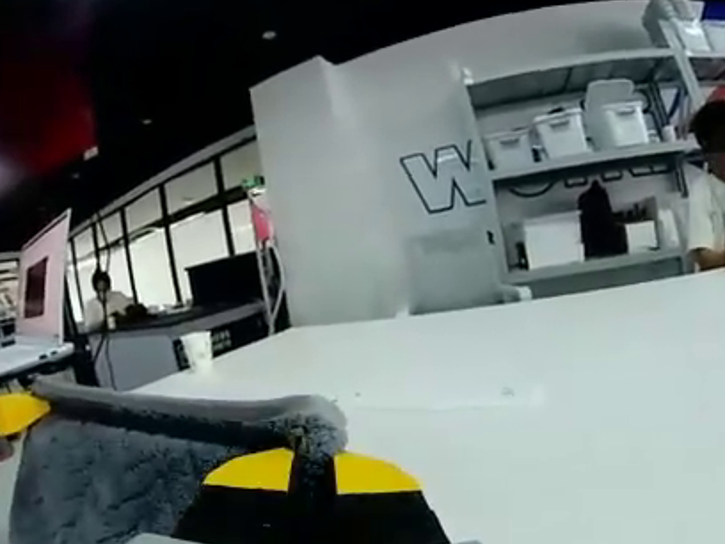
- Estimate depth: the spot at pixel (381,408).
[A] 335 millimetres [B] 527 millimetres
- [A] 335 millimetres
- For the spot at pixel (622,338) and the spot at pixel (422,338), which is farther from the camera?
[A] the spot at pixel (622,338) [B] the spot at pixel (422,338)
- [B] the spot at pixel (422,338)
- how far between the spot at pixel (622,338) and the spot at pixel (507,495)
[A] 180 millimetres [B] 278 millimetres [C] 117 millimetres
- [B] 278 millimetres
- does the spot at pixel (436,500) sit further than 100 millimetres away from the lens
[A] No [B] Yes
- [B] Yes
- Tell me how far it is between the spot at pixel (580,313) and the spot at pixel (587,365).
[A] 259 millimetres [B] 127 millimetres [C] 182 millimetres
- [C] 182 millimetres
